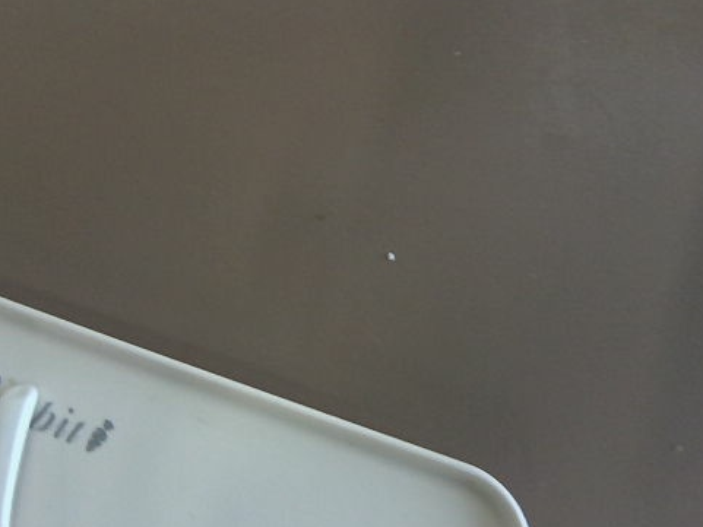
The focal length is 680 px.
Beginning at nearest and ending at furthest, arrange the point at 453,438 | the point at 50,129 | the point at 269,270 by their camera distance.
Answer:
the point at 453,438 < the point at 269,270 < the point at 50,129

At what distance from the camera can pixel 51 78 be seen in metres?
0.34

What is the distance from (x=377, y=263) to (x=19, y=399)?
0.18 metres

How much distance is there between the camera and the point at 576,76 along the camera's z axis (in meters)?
0.31

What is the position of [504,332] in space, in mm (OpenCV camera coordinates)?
(68, 30, 299)

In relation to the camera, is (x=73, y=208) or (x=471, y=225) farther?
(x=73, y=208)

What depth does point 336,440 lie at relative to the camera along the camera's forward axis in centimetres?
29.8

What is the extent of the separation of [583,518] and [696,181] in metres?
0.15

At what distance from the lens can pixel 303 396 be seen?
0.30 m

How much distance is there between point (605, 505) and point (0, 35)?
1.212ft

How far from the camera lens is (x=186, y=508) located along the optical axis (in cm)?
30.3

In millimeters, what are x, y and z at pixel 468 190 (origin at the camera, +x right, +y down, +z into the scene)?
(54, -34, 309)

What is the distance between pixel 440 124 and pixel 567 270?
0.09 meters

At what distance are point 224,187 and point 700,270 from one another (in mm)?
218

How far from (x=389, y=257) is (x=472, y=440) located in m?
0.09

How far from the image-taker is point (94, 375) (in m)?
0.32

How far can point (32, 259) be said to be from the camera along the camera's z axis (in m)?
0.33

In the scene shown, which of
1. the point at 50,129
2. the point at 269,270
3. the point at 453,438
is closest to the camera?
the point at 453,438

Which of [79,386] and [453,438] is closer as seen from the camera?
[453,438]

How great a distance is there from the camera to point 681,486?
0.28 meters

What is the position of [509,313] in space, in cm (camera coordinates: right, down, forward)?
(7.0, 2.2, 29.9)

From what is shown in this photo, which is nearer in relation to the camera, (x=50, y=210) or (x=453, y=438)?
(x=453, y=438)

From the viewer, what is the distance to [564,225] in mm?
302
